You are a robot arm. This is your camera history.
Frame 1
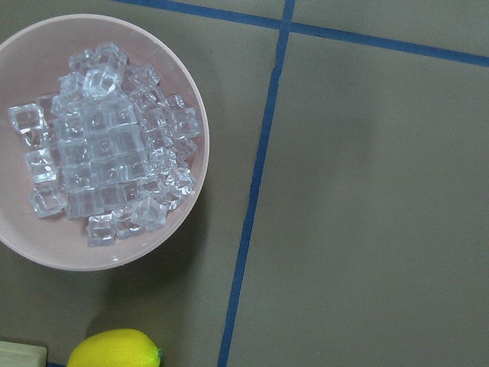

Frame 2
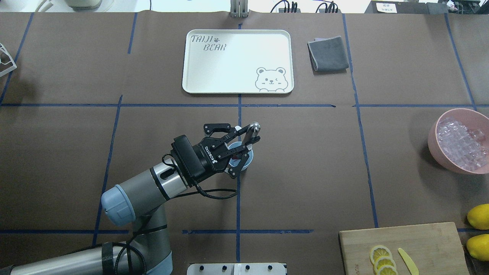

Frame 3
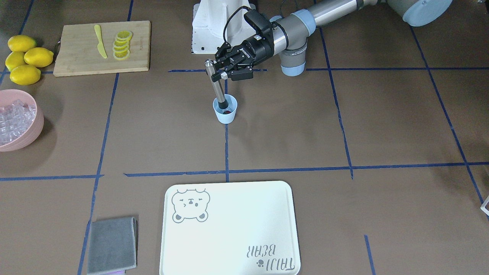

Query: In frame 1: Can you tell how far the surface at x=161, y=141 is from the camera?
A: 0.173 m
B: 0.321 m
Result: B
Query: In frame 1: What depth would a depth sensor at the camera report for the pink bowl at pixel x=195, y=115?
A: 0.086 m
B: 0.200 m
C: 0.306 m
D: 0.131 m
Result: C
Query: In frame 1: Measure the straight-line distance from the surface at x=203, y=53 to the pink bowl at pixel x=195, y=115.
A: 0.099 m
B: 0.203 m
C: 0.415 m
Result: A
